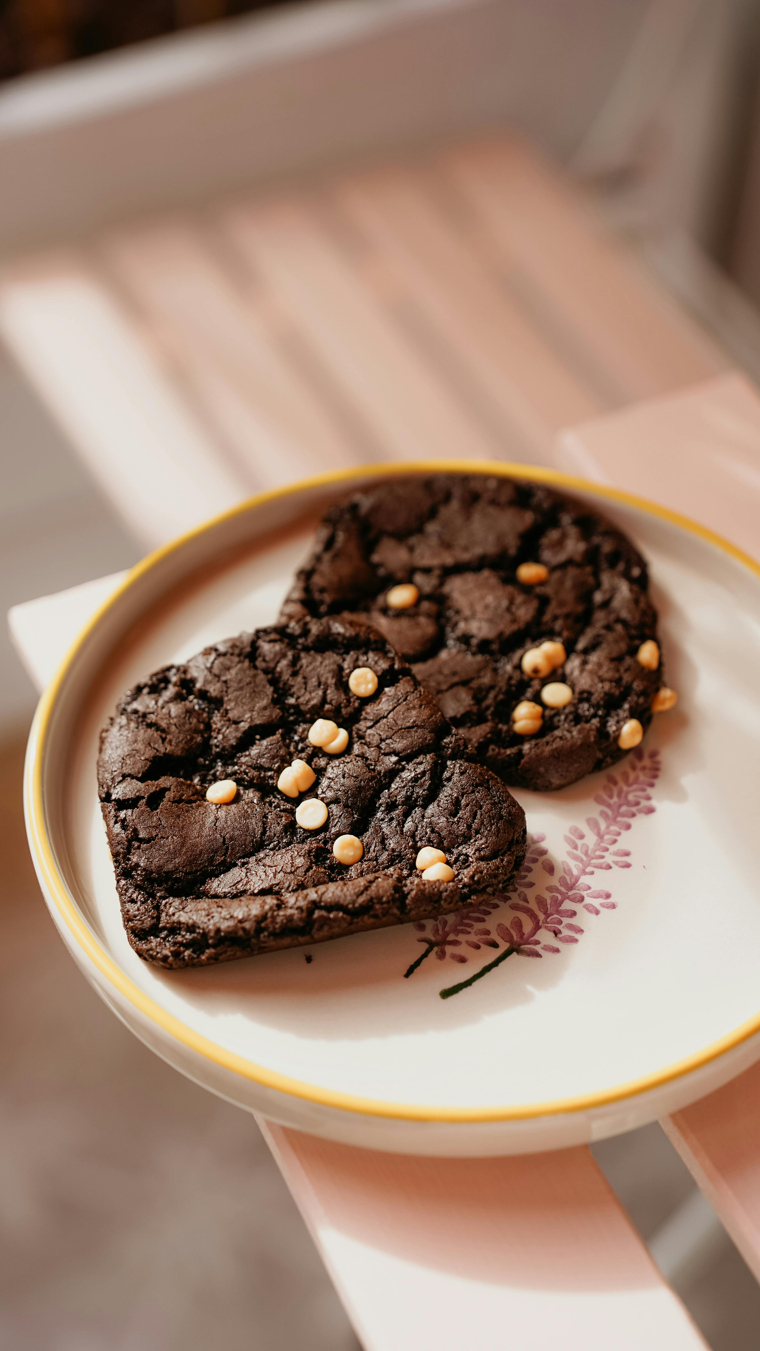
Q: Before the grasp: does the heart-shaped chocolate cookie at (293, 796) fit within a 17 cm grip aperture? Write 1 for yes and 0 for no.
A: 1
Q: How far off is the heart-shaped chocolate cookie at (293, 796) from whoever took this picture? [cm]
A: Around 32.5 cm
